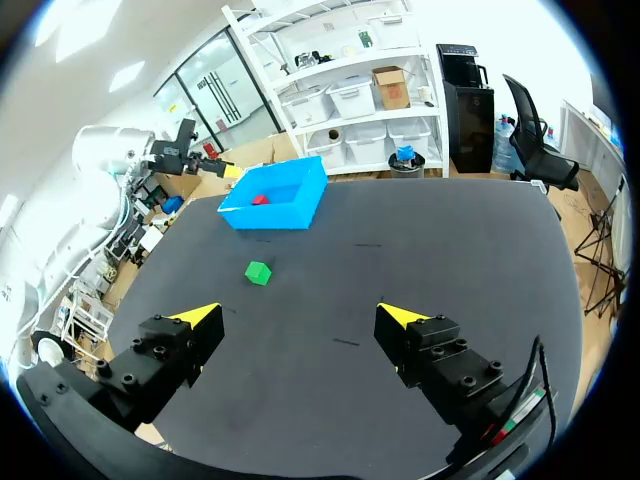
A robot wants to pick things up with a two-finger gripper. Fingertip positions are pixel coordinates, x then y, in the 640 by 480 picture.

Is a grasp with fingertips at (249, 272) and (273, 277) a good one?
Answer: Yes

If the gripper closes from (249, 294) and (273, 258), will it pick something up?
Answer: Yes

